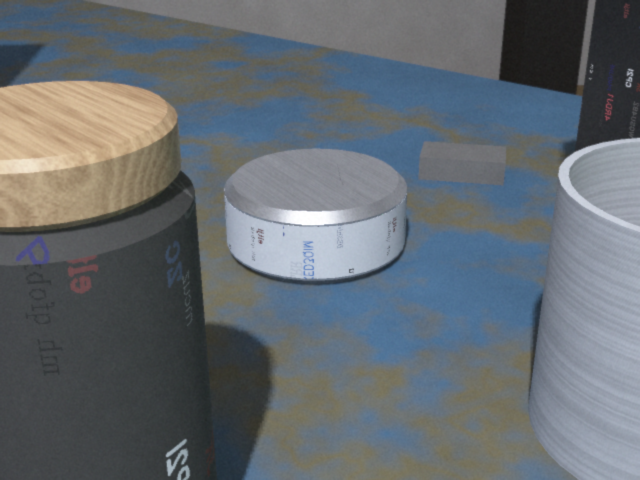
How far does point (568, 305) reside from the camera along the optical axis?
24.8 centimetres

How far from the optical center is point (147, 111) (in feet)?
0.604

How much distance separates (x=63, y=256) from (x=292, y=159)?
9.98 inches

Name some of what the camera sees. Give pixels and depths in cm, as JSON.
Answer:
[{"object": "can", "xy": [315, 215], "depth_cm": 35.6}]

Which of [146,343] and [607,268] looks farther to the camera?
[607,268]

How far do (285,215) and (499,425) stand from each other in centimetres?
12.8

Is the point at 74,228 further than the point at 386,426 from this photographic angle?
No

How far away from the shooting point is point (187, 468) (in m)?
0.206

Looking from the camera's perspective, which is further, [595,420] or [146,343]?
[595,420]

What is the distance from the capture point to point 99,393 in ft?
0.590

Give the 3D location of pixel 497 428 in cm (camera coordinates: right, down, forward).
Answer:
(6.0, 6.3, 28.3)

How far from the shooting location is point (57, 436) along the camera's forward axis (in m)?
0.182

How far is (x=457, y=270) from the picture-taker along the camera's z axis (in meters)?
0.383

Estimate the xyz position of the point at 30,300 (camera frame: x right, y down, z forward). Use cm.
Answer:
(-5.7, 1.2, 16.7)

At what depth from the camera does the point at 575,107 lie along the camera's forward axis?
0.598 m

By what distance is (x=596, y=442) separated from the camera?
0.251 meters

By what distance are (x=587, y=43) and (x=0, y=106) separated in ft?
11.262

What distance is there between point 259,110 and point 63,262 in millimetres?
442
